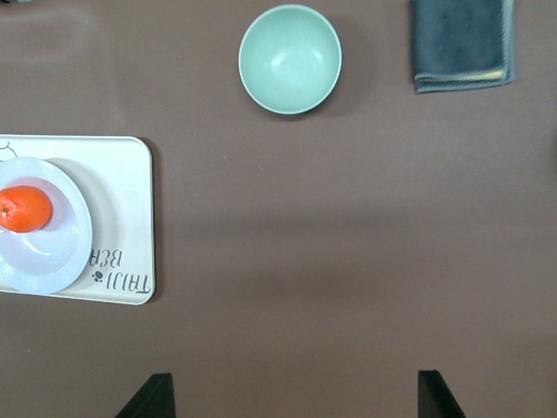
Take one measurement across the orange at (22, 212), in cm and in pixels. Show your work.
Real size ~ 7.1 cm
Edge pixels: (22, 185), (22, 232)
Apparent size = 232 - 185 = 47 px
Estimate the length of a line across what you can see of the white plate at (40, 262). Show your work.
Real size ~ 22.7 cm
Edge pixels: (35, 159), (35, 294)
Apparent size = 294 - 159 = 135 px
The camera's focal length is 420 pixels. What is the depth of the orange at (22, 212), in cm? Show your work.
Depth = focal length * real size / apparent size = 420 * 7.1 / 47 = 63.4 cm
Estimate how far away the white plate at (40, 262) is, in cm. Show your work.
Depth = focal length * real size / apparent size = 420 * 22.7 / 135 = 70.6 cm
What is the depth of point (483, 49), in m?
0.515
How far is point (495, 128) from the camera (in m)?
0.537
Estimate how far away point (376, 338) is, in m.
0.604
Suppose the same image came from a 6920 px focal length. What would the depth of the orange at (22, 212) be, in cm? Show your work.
Depth = focal length * real size / apparent size = 6920 * 7.1 / 47 = 1045.4 cm
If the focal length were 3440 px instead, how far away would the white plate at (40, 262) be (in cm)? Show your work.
Depth = focal length * real size / apparent size = 3440 * 22.7 / 135 = 578.4 cm
